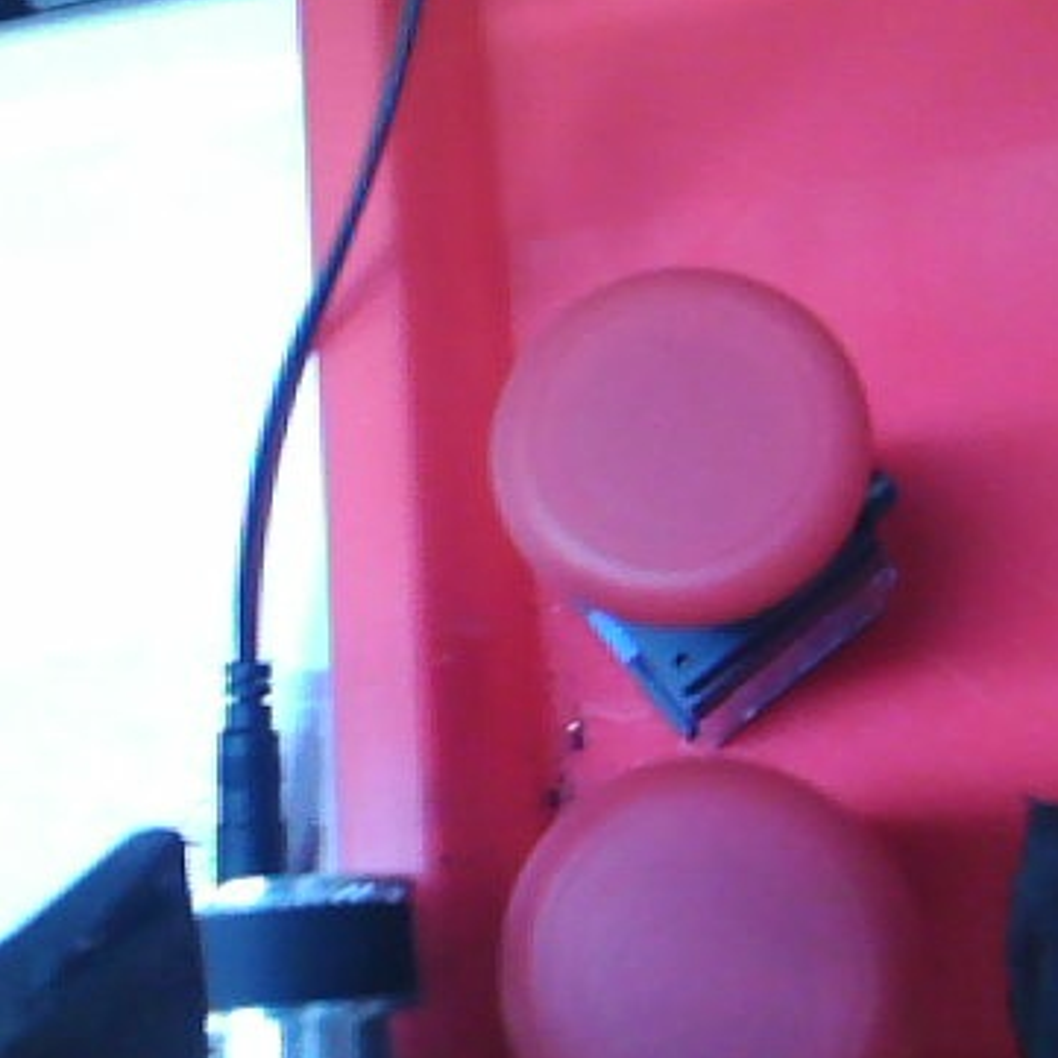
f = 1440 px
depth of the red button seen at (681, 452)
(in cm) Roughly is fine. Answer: 14 cm
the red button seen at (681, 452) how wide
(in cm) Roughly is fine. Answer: 4 cm
